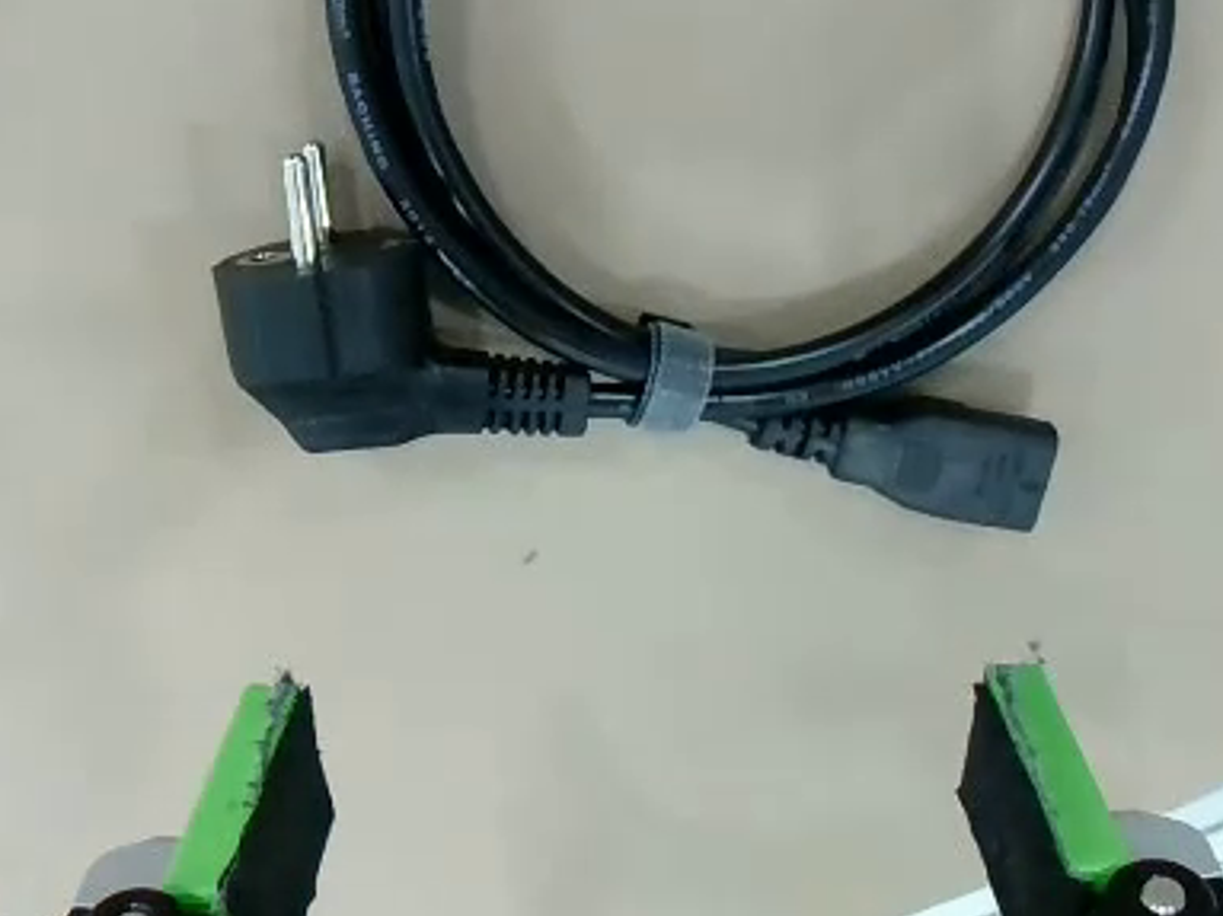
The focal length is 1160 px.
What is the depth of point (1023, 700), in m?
0.130
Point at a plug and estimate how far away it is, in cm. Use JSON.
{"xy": [333, 346], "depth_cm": 19.0}
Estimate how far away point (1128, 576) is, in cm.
25.6
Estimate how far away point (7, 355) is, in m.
0.211
